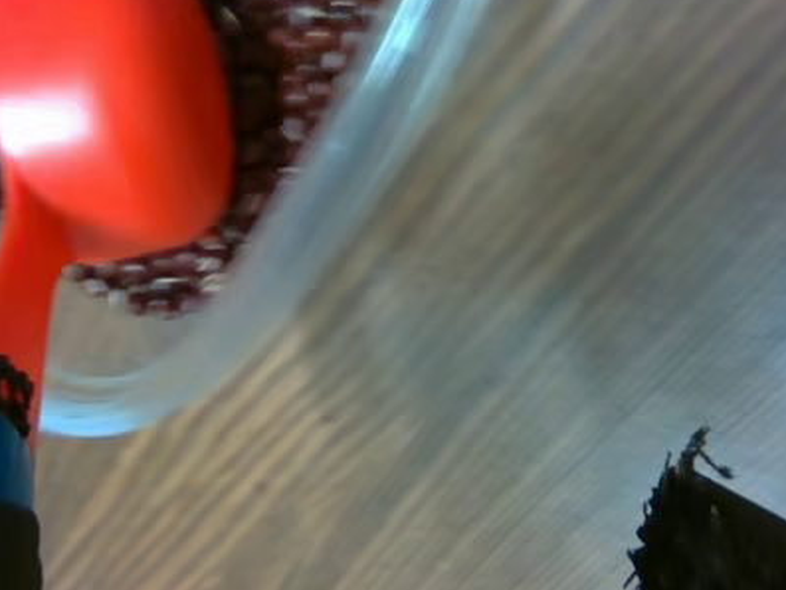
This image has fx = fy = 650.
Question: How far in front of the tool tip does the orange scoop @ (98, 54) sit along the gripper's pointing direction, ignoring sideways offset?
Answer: About 0.053 m.

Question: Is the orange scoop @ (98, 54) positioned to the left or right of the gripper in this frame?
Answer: Left.

